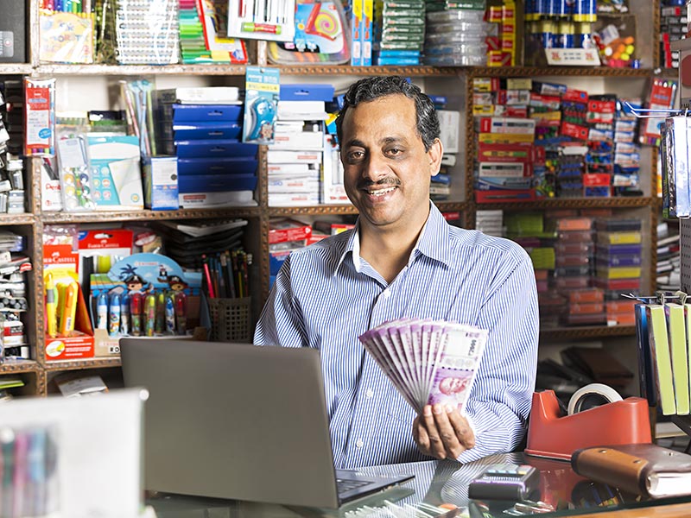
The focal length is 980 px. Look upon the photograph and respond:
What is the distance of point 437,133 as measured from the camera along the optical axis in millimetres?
2480

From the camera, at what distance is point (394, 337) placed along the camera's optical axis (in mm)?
1726

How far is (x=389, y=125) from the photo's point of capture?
7.80ft

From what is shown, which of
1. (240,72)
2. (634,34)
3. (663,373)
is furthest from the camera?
(634,34)

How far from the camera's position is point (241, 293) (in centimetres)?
365

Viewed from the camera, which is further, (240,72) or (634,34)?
(634,34)

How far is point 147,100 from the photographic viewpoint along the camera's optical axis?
3.56m

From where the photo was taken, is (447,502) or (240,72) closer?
(447,502)

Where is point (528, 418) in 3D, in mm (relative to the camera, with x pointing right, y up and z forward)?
(413, -360, 2203)

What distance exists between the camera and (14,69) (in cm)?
328

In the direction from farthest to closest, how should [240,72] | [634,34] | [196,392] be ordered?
[634,34]
[240,72]
[196,392]

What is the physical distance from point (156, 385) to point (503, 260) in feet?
3.33

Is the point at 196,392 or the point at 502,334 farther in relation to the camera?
the point at 502,334

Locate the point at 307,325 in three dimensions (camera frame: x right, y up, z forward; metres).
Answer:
(-0.09, -0.17, 2.41)

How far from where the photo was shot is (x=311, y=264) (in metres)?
2.49

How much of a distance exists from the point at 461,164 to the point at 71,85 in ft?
5.03

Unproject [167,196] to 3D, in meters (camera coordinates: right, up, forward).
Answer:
(-0.64, 0.23, 3.52)

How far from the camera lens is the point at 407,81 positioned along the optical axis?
2463 mm

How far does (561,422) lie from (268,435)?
2.29ft

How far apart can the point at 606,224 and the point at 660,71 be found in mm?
678

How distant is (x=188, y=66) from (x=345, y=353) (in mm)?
1556

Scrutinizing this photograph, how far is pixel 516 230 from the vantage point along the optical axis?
13.4ft

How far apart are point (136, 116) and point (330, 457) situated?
2.27m
